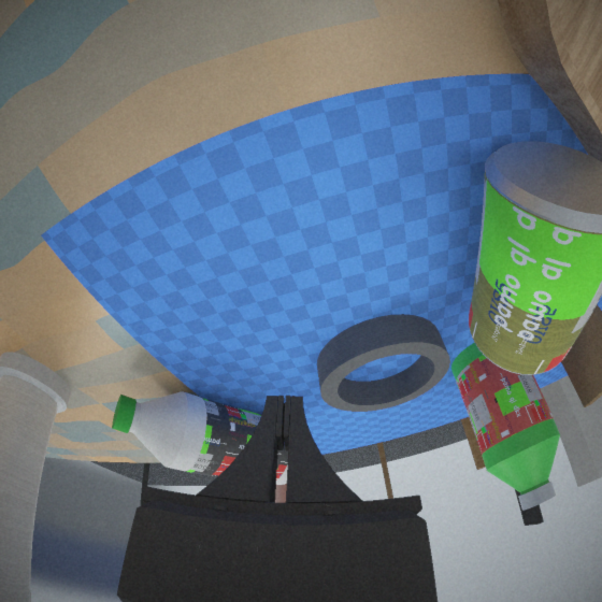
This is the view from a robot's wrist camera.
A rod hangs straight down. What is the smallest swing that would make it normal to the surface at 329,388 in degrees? 0 deg
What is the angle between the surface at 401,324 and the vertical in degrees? 0 deg
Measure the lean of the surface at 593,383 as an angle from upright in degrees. 0 deg
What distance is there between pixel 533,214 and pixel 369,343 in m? 0.127 m
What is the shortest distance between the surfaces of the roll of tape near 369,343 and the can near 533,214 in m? 0.026 m
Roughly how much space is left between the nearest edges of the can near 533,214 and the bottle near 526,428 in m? 0.063 m
